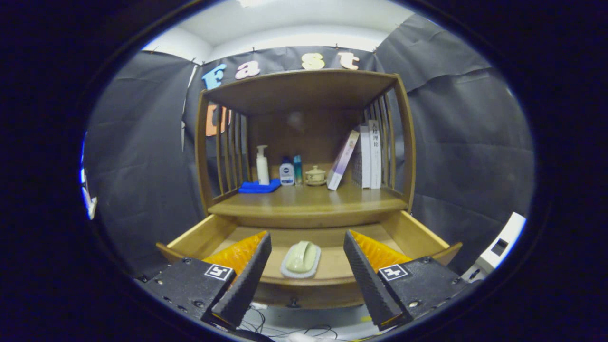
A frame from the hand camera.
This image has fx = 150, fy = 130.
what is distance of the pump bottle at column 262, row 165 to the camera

It's 23.6 inches away.

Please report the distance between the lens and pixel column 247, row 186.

Pixel column 247, row 186 sits about 21.6 inches away.

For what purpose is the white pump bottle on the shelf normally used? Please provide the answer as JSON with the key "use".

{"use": "dispensing a liquid such as soap or lotion"}

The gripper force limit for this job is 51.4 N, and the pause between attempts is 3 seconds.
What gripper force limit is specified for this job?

51.4 N

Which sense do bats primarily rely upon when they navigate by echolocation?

Hearing

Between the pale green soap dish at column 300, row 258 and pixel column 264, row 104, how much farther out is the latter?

Pixel column 264, row 104 is 9.4 inches farther back.

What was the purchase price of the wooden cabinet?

The photo cannot show this.

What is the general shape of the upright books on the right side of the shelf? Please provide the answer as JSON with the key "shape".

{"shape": "rectangular"}

